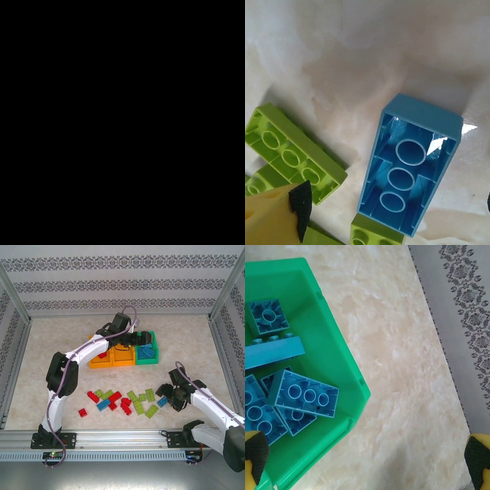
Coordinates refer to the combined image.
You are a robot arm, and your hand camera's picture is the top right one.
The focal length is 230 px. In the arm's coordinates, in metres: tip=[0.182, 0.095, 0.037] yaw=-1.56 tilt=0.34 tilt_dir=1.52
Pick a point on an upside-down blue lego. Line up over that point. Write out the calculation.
Upside-down blue lego: pixel (412, 167)
Spot straight below the gripper: (407, 174)
Gap right in the image: about 0.001 m
Gap up in the image: about 0.002 m
Image right, in the arm's axes = (cos(yaw), sin(yaw)) = (cos(-1.56), sin(-1.56)) = (0.011, -1.000)
Image up, in the arm's axes = (-sin(yaw), cos(yaw)) = (1.000, 0.011)
Move = gap right * image right + gap up * image up = 0.001 * (0.011, -1.000) + 0.002 * (1.000, 0.011) = (0.002, -0.001) m
Goal = tip + move = (0.182, 0.095) + (0.002, -0.001) = (0.184, 0.094) m
Length of the move = sqrt(0.002^2 + (-0.001)^2) = 0.002 m
Lined up already (within 0.02 m)? 0.002 < 0.02, so yes
